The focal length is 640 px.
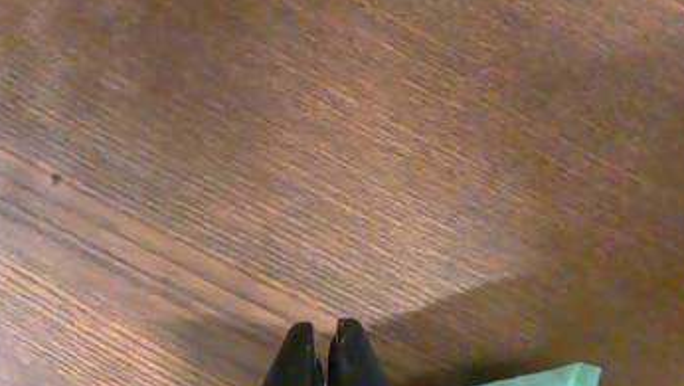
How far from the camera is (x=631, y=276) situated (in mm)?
212

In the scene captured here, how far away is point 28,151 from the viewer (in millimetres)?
216

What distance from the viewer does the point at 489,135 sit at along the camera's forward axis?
209 mm

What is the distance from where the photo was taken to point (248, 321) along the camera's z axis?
0.219m

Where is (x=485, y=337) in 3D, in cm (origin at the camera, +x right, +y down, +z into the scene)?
(4.7, 4.7, 21.7)

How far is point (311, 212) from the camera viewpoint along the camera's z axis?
8.45 inches

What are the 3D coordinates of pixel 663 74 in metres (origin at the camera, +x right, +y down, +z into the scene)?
(0.104, -0.038, 0.205)

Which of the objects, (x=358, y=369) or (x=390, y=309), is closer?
(x=358, y=369)

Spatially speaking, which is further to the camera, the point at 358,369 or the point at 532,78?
the point at 532,78

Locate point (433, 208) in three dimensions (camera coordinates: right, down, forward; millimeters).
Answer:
(30, 5, 213)

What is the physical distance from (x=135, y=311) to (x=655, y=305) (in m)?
0.172

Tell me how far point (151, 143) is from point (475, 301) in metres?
0.120

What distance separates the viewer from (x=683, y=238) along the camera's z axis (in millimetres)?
211

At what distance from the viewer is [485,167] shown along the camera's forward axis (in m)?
0.211

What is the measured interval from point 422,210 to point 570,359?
68mm

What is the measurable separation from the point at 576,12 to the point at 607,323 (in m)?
0.101

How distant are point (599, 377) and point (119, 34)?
19.4 cm

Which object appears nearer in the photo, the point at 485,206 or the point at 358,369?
the point at 358,369

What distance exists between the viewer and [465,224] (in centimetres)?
21.3

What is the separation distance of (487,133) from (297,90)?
6.4 cm

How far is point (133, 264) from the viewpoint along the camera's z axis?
21.9cm
